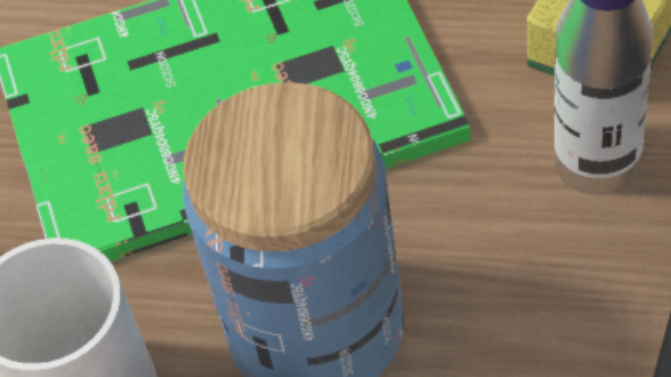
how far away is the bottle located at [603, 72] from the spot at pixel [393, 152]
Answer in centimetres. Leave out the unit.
13.6

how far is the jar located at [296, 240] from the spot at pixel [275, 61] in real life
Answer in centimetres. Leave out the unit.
23.7

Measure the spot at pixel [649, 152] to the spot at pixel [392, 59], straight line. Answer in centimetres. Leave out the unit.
14.5

